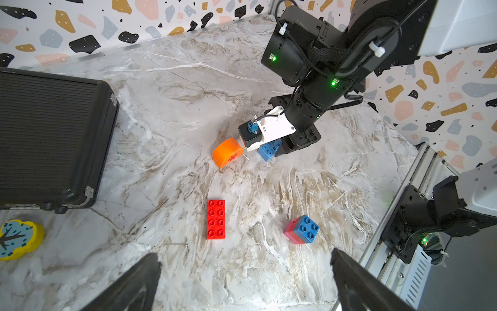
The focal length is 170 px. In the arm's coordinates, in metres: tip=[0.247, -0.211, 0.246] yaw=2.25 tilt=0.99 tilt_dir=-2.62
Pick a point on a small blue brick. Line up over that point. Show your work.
Small blue brick: pixel (306, 229)
Spot straight below the gripper: (212, 263)
Error right in the picture ~ 0.148 m
Error up in the picture ~ 0.046 m
Picture right, in the arm's axes = (cos(yaw), sin(yaw)) = (cos(2.25), sin(2.25)) = (-0.628, 0.778)
Picture up, in the arm's axes = (-sin(yaw), cos(yaw)) = (-0.778, -0.628)
Move = error right * picture right + error up * picture up = 0.148 * (-0.628, 0.778) + 0.046 * (-0.778, -0.628) = (-0.129, 0.086) m
New position = tip + move = (0.247, -0.211) + (-0.129, 0.086) = (0.118, -0.125) m
Distance to move = sqrt((-0.129)**2 + 0.086**2) = 0.155 m
Lined up before the move (within 0.02 m)? 0.155 >= 0.02, so no
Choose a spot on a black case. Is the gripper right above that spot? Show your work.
Black case: pixel (57, 111)
Spot straight below the gripper: (212, 263)
Error right in the picture ~ -0.265 m
Error up in the picture ~ 0.196 m
Picture right, in the arm's axes = (cos(yaw), sin(yaw)) = (cos(2.25), sin(2.25)) = (-0.628, 0.778)
Picture up, in the arm's axes = (-sin(yaw), cos(yaw)) = (-0.778, -0.628)
Move = error right * picture right + error up * picture up = -0.265 * (-0.628, 0.778) + 0.196 * (-0.778, -0.628) = (0.014, -0.329) m
New position = tip + move = (0.247, -0.211) + (0.014, -0.329) = (0.261, -0.540) m
Distance to move = sqrt(0.014**2 + (-0.329)**2) = 0.329 m
Lined up (within 0.02 m)? 0.329 >= 0.02, so no
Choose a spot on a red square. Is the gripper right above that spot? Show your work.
Red square: pixel (216, 217)
Spot straight below the gripper: (212, 263)
Error right in the picture ~ -0.001 m
Error up in the picture ~ 0.067 m
Picture right, in the arm's axes = (cos(yaw), sin(yaw)) = (cos(2.25), sin(2.25)) = (-0.628, 0.778)
Picture up, in the arm's axes = (-sin(yaw), cos(yaw)) = (-0.778, -0.628)
Move = error right * picture right + error up * picture up = -0.001 * (-0.628, 0.778) + 0.067 * (-0.778, -0.628) = (-0.051, -0.043) m
New position = tip + move = (0.247, -0.211) + (-0.051, -0.043) = (0.196, -0.254) m
Distance to move = sqrt((-0.051)**2 + (-0.043)**2) = 0.067 m
Lined up (within 0.02 m)? 0.067 >= 0.02, so no
